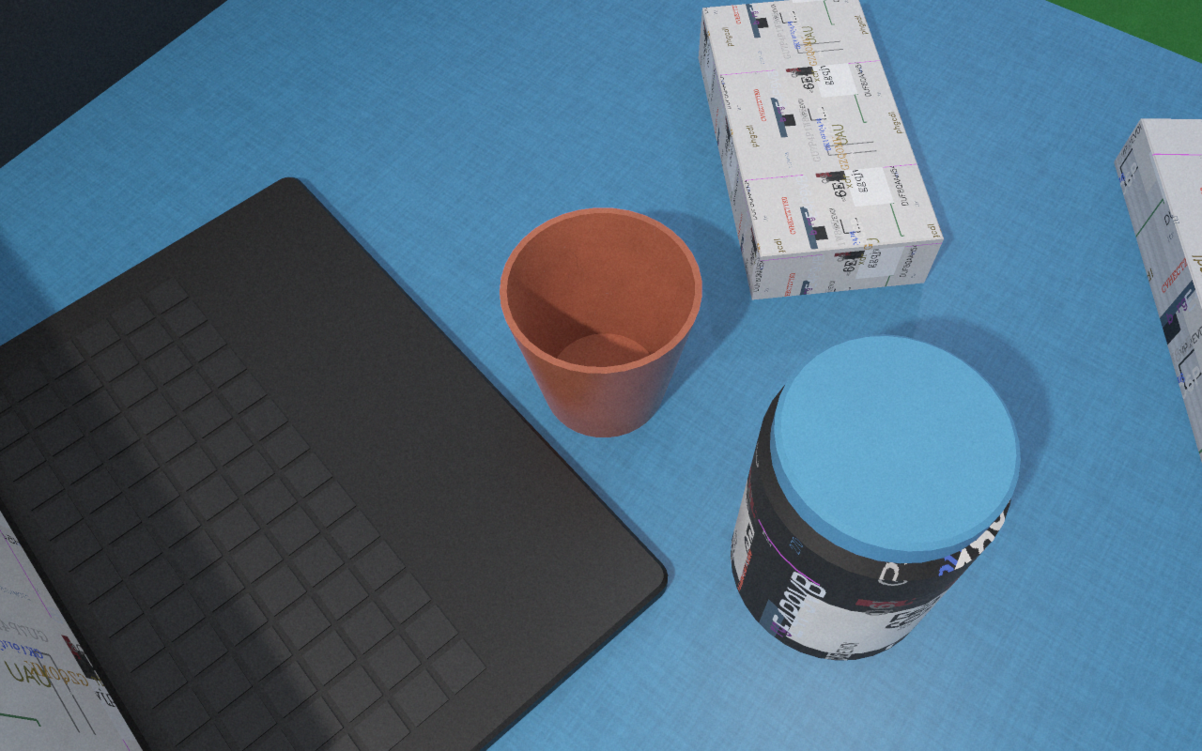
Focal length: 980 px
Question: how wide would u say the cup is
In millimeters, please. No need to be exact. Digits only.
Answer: 82

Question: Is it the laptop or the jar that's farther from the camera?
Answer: laptop

